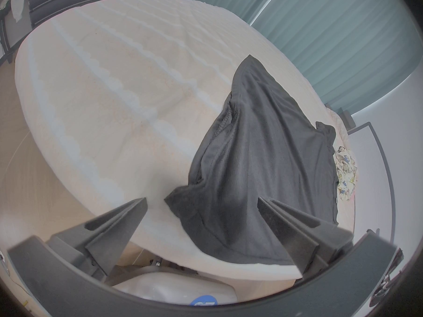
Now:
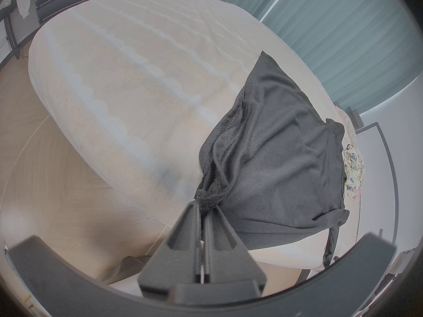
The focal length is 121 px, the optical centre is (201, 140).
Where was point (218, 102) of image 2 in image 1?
[180, 113]
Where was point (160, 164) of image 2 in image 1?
[108, 184]
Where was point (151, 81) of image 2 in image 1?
[108, 96]
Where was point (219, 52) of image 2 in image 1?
[192, 57]
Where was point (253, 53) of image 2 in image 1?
[234, 57]
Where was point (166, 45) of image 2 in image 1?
[132, 54]
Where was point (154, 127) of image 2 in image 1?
[104, 146]
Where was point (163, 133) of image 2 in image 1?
[113, 152]
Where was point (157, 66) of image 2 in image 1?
[116, 79]
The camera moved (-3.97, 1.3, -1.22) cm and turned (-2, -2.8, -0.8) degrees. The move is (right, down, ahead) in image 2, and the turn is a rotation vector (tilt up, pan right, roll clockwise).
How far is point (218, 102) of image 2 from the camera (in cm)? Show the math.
In image 1: (180, 113)
Lens distortion: small
With the camera's turn undone = (180, 113) rotated by (2, 2.8, 0.8) degrees = (186, 108)
Parallax in x = 186 - 218 = -32 px
Pixels from centre = 186 - 201 = -15 px
Depth = (focal length · move right - pixels from centre · move ahead) / parallax = (121 · (-3.97) - (-15) · (-1.22)) / (-32) = (-480.37 - 18.3) / (-32) = -498.67 / (-32) = 15.6 cm
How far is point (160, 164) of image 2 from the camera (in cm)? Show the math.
In image 1: (108, 184)
Lens distortion: too large to triangulate
Depth ≈ 10.1 cm
